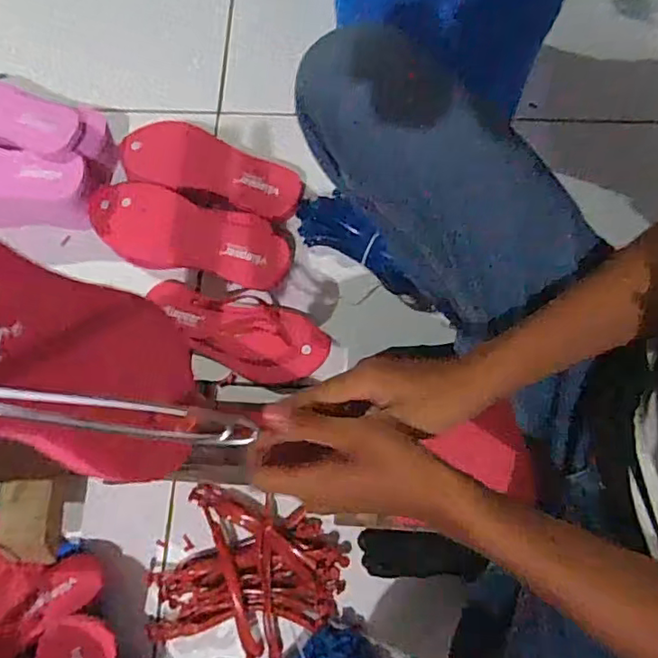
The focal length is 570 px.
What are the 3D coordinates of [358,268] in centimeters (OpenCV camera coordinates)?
(4.0, -8.1, 76.1)

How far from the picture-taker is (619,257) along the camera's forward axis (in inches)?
16.72

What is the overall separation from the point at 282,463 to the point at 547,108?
0.674 meters

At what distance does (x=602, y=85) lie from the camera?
0.813m

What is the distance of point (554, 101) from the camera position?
0.805 m

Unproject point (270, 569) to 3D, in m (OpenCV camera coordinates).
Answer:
(-0.067, 0.276, 0.664)

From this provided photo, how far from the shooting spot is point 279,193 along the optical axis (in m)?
0.738

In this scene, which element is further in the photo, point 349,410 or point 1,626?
point 1,626

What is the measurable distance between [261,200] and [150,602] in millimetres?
496

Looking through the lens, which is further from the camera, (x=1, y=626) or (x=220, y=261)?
(x=220, y=261)

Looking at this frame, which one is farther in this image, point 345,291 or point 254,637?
point 345,291

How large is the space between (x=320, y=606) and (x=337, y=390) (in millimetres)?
356

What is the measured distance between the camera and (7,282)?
220mm

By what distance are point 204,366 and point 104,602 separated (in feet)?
0.936

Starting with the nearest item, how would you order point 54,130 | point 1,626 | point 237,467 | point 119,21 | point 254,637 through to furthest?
point 237,467 → point 1,626 → point 254,637 → point 54,130 → point 119,21

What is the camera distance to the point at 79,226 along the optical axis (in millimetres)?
792

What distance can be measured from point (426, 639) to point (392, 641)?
0.128 ft

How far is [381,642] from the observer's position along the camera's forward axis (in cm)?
65.0

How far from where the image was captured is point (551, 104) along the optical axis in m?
0.804

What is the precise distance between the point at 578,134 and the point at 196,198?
0.531m

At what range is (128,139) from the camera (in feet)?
2.446

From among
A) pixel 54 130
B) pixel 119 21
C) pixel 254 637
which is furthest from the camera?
pixel 119 21

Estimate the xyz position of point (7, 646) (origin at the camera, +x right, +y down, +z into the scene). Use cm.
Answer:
(-31.7, 31.3, 57.6)
